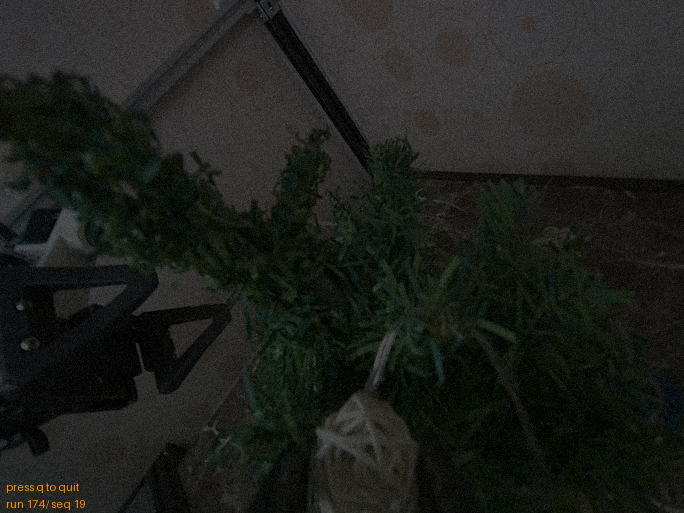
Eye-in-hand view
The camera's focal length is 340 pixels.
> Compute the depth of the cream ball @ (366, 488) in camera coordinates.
It's about 84 mm away.
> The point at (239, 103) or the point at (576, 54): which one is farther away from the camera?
The point at (239, 103) is farther.
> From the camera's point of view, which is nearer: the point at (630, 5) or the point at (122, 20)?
The point at (630, 5), it seems.
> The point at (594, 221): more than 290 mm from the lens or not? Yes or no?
Yes.
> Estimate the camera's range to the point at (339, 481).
Close to 85 mm.
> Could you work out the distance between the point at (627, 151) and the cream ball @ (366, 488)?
~554 mm
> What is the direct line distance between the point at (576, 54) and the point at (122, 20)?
It comes to 653 mm.
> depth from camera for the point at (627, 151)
Maybe 443 mm.
